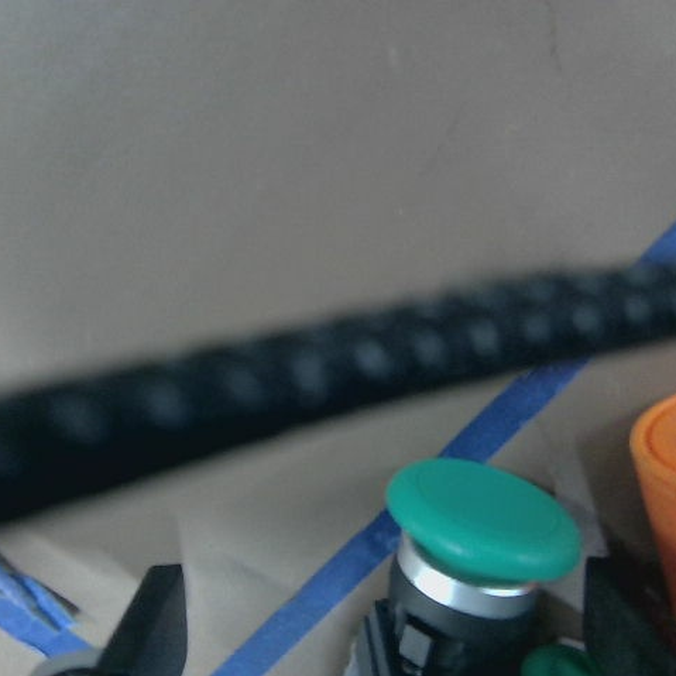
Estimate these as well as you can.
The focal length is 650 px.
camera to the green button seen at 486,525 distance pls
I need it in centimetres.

12.3

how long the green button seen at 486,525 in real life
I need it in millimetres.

36

